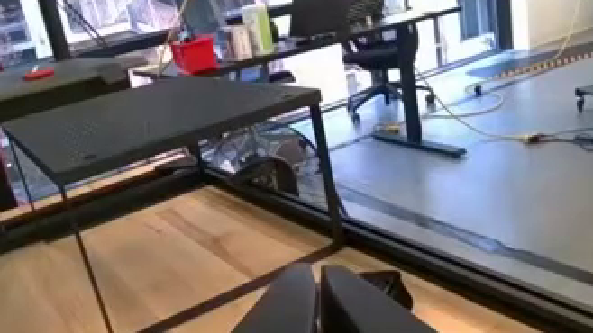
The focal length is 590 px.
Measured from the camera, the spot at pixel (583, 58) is 462.7 centimeters away.
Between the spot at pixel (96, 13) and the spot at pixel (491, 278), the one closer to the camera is the spot at pixel (491, 278).
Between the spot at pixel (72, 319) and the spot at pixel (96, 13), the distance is 326.9 centimeters.
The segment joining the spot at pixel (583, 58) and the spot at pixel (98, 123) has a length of 479.2 centimeters.
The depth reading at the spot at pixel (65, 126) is 55.3 centimeters.
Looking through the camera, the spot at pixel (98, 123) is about 54.3 centimeters away.
